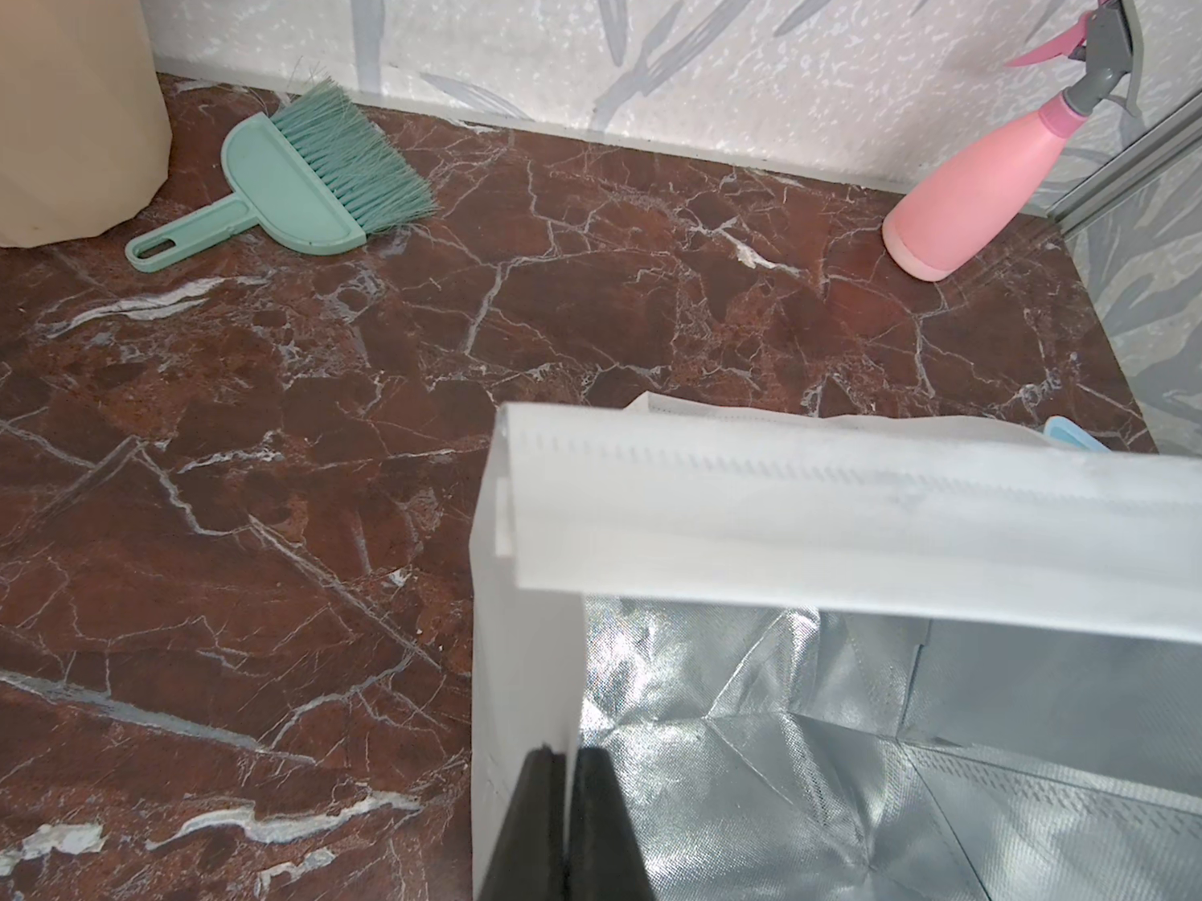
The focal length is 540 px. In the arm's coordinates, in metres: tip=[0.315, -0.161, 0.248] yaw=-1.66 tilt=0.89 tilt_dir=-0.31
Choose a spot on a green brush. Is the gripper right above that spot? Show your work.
Green brush: at (322, 180)
Where the gripper would land: (461, 729)
Gap right in the image ~ -0.124 m
Gap up in the image ~ 0.344 m
Image right, in the arm's axes = (cos(yaw), sin(yaw)) = (cos(-1.66), sin(-1.66)) = (-0.089, -0.996)
Image up, in the arm's axes = (-sin(yaw), cos(yaw)) = (0.996, -0.089)
Move = gap right * image right + gap up * image up = -0.124 * (-0.089, -0.996) + 0.344 * (0.996, -0.089) = (0.354, 0.093) m
Goal = tip + move = (0.315, -0.161) + (0.354, 0.093) = (0.669, -0.068) m
Length of the move = sqrt(0.354**2 + 0.093**2) = 0.366 m
Lined up (within 0.02 m)? 0.366 >= 0.02, so no
